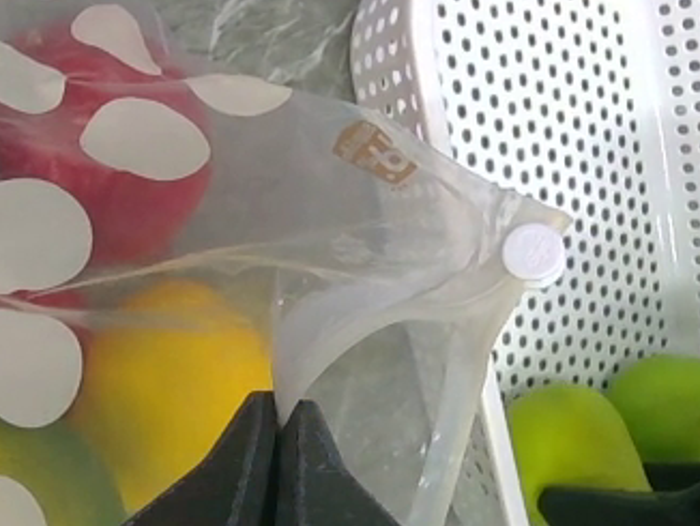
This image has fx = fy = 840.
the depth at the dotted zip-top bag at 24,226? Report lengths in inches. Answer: 7.6 in
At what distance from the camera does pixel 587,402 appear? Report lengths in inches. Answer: 16.4 in
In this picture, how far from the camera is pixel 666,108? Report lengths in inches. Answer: 19.0 in
